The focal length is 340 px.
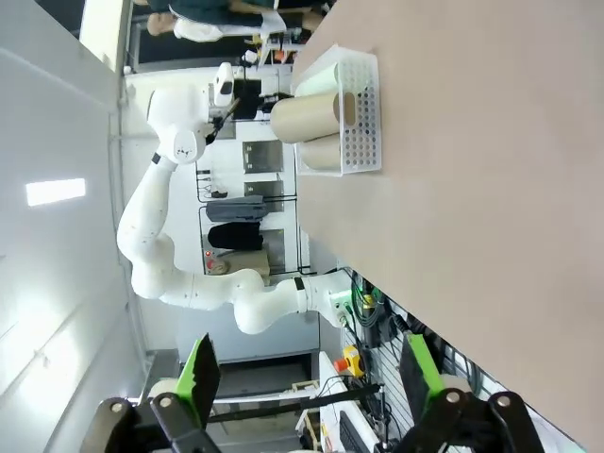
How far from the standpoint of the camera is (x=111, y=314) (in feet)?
10.182

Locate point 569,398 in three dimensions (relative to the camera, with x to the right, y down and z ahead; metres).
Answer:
(0.222, 0.133, 0.201)

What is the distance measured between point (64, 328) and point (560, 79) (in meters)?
2.895

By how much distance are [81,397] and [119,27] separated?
12.965 ft

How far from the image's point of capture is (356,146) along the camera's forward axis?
19.99 inches

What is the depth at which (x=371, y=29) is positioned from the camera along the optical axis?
49.9 centimetres

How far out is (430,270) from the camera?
1.385 ft

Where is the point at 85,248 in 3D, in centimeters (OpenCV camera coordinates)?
(-197.5, 8.0, 266.0)

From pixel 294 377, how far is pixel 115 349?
2729 mm

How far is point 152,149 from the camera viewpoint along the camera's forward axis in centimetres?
367.0

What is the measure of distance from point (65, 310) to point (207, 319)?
189.6 centimetres

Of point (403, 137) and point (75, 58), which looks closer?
point (403, 137)

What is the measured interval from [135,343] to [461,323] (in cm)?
417.0

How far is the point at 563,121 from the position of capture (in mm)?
201

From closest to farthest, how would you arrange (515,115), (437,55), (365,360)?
(515,115)
(437,55)
(365,360)

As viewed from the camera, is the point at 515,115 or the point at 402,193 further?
the point at 402,193

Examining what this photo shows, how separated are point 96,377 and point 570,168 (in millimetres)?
3343

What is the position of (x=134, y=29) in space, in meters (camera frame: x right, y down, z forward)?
(-2.174, -2.693, 3.421)

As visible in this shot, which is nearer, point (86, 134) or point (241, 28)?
point (241, 28)

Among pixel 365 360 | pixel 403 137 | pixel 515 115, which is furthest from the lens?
pixel 365 360

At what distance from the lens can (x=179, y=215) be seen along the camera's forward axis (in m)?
3.865

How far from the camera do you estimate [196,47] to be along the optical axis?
3.680 meters

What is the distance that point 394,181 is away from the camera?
50.3 centimetres
